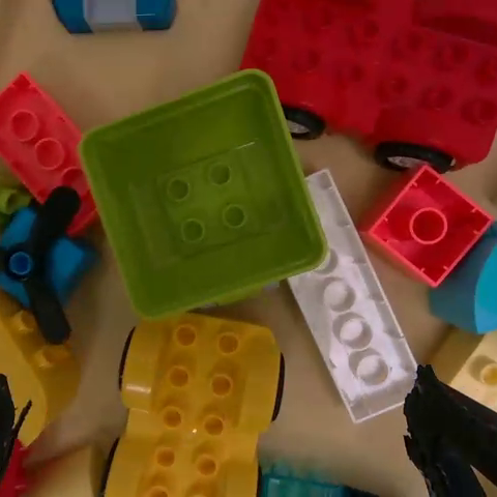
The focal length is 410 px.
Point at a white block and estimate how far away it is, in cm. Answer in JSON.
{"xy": [343, 300], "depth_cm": 15.8}
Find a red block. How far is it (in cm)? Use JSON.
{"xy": [32, 134], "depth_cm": 16.8}
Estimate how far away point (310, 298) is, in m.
0.159
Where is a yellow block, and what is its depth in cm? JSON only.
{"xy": [0, 337], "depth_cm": 15.3}
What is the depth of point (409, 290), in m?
0.168
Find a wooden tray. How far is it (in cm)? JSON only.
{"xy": [104, 77], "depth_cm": 17.7}
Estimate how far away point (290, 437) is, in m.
0.176
